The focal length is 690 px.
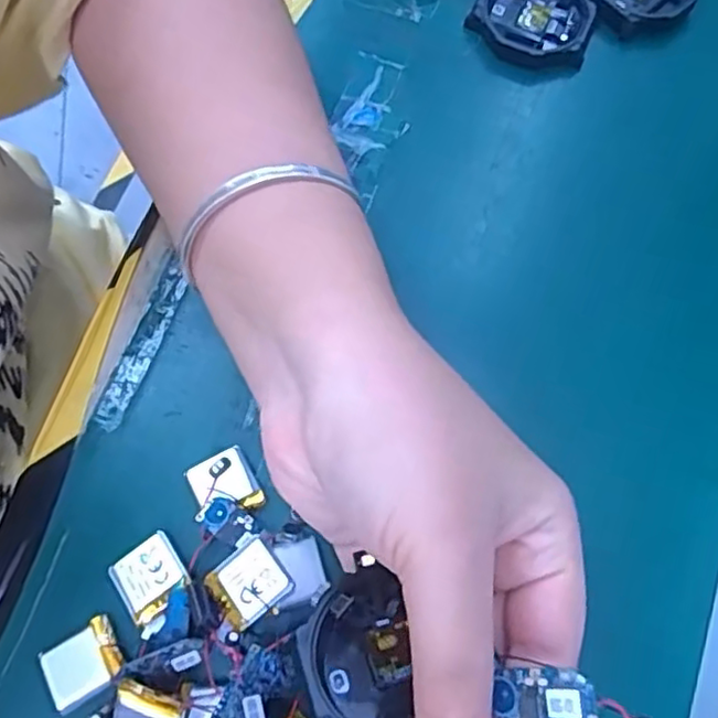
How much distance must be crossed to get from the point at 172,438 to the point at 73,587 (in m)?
0.058

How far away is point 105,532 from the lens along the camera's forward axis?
0.822 ft

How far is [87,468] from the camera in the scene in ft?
0.852

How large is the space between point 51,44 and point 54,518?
17.0 cm

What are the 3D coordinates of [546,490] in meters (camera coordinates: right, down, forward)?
(0.053, 0.036, 0.194)

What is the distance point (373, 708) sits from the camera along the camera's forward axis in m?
0.186

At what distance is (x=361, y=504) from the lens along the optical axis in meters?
0.172

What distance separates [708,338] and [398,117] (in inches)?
19.50

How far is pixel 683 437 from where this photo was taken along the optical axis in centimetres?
70.2

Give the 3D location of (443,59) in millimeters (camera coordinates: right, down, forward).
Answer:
(39, -136, 305)

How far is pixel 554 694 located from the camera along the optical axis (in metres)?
0.166

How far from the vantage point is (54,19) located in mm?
239

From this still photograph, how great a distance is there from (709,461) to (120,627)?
0.629 m

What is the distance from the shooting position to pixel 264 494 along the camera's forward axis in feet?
0.823

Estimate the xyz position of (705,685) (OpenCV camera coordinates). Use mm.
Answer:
(116, 108, 231)

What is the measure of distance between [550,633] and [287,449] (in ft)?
0.285

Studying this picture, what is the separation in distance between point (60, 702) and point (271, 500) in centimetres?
8.9

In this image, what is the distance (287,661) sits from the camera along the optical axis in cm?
22.2
